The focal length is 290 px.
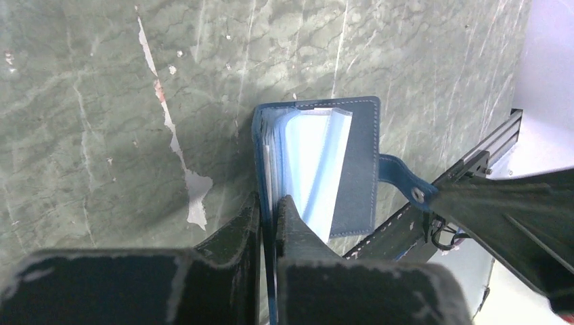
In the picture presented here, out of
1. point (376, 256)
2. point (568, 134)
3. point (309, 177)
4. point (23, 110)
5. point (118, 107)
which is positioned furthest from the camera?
point (568, 134)

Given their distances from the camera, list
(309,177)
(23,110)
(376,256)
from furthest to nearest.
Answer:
(376,256) > (309,177) > (23,110)

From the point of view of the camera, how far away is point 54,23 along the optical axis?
111 mm

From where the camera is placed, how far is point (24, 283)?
32mm

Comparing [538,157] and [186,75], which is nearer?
[186,75]

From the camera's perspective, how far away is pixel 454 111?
0.37 metres

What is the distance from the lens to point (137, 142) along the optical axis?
0.14 m

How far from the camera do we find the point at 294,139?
0.16 m

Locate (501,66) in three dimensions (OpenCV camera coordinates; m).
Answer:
(0.333, -0.151, 0.446)

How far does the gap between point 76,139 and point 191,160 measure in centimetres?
5.3

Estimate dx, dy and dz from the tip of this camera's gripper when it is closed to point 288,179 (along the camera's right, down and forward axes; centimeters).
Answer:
(0.7, -1.0, 0.7)

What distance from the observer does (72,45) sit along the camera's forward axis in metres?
0.12

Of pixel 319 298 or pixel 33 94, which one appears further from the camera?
pixel 33 94

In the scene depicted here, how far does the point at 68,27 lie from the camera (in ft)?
0.37

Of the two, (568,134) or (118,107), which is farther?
(568,134)

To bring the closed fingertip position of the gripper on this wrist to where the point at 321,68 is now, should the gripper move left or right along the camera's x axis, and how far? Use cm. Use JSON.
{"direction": "right", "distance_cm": 3.1}

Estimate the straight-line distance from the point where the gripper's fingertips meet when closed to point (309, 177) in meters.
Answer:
0.03

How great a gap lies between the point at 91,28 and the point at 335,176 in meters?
0.14

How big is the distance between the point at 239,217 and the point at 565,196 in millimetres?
154

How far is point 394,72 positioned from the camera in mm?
264

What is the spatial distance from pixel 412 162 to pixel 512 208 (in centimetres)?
18.7

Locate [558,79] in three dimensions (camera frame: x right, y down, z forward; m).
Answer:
(0.484, -0.151, 0.515)

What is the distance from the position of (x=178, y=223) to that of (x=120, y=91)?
0.249 feet

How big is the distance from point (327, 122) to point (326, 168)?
2.6cm

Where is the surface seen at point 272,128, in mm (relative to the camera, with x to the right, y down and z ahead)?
(-7, -18, 145)

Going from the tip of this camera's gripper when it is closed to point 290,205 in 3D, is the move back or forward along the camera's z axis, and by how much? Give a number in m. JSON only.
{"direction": "back", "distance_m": 0.028}

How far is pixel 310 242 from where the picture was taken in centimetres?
8.4
